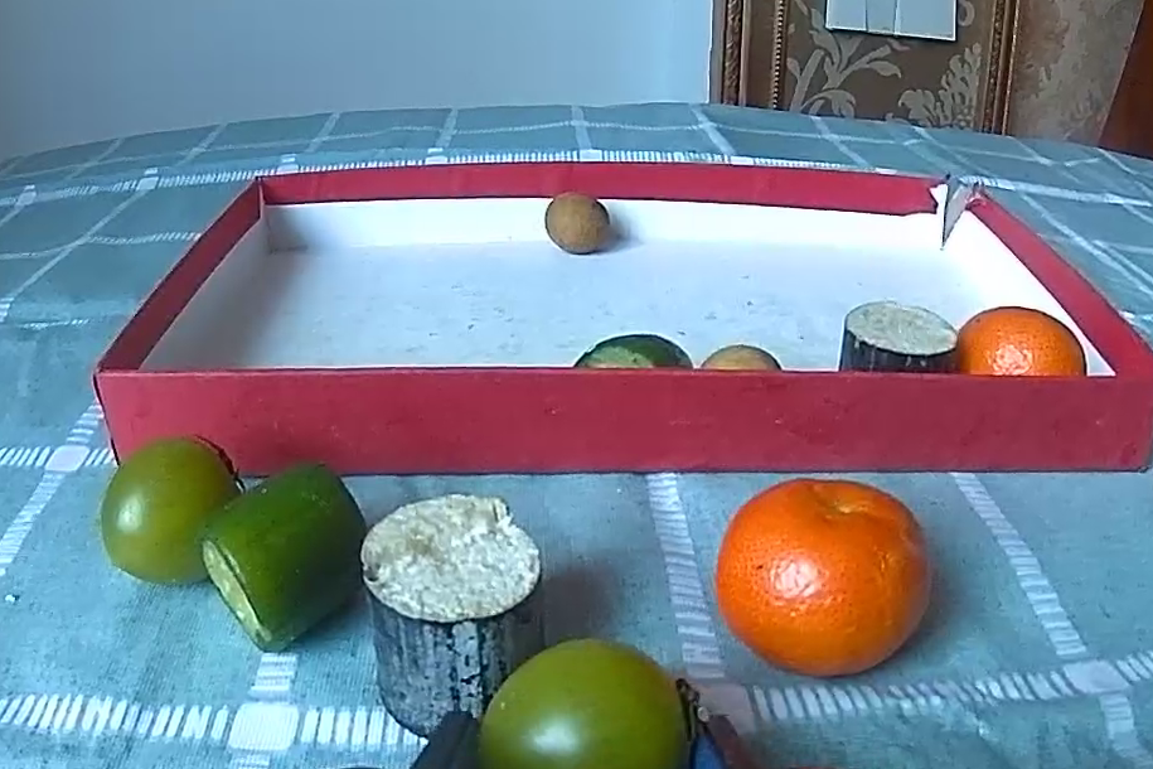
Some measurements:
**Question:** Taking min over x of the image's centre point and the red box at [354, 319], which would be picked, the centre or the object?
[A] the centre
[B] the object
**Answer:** B

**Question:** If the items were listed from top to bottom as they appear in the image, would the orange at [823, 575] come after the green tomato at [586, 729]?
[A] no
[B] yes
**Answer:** A

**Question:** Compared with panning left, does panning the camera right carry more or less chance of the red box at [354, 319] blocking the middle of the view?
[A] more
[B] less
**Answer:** B

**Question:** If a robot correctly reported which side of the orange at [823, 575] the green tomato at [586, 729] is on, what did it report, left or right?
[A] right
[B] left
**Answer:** B

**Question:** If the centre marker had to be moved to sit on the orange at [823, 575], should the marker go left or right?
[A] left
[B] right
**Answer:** B

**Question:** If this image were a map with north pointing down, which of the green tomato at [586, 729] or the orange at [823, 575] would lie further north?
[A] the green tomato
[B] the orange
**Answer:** A

